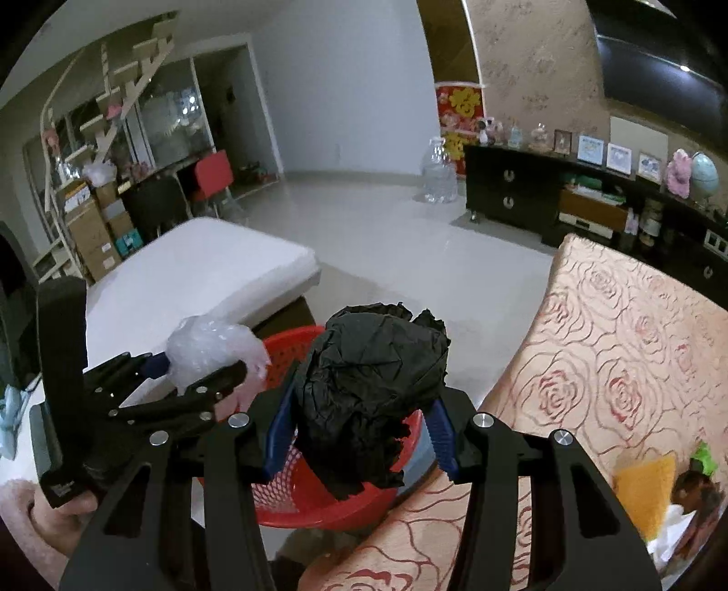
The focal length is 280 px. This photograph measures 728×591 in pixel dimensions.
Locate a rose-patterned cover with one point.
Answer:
(628, 346)

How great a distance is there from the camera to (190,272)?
0.548 metres

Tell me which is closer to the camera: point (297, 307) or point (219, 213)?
point (297, 307)

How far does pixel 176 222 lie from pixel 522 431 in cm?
245.7

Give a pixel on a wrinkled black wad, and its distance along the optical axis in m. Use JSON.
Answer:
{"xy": [373, 391], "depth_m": 0.092}

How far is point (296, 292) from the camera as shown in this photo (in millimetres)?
545

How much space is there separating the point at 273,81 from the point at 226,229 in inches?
116.98

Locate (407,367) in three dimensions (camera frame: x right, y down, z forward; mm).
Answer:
(16, 23, 95)

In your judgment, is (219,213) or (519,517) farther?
(219,213)

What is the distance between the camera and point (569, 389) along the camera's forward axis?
0.757 ft

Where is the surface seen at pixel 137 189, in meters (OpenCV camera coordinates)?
(-1.803, -0.891, 1.588)

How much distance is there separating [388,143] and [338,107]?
2.145 feet

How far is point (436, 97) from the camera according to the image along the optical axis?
1.480 metres

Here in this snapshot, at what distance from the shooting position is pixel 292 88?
231.5 centimetres

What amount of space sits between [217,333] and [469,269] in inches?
43.01

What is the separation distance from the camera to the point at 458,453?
66 mm

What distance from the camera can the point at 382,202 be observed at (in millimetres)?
1892

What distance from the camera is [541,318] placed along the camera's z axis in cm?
31.8

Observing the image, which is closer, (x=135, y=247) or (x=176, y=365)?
(x=176, y=365)
